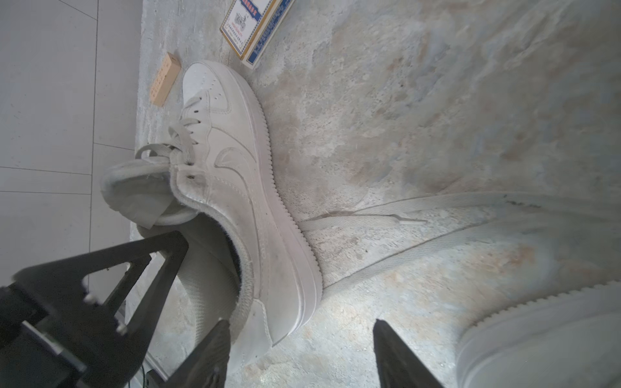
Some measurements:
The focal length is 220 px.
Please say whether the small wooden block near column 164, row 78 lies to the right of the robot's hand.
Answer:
No
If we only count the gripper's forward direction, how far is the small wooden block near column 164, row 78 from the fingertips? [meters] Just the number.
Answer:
0.323
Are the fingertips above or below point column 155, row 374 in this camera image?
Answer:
Above
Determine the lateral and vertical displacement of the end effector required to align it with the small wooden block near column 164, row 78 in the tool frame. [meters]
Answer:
left by 0.216, then up by 0.102
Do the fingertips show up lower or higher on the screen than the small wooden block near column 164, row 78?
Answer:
Lower
